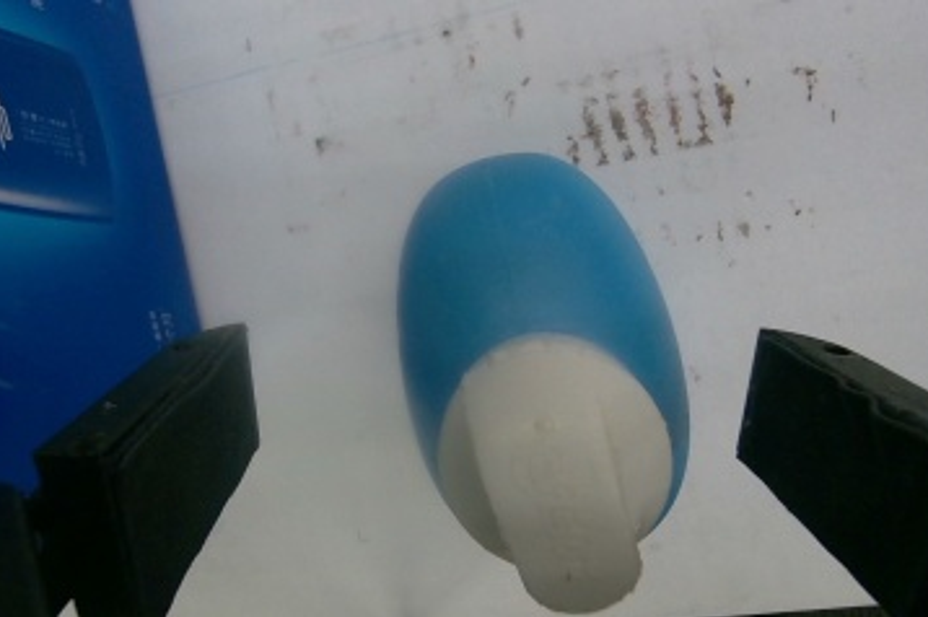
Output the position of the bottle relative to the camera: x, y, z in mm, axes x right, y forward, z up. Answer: 15, 83, -8
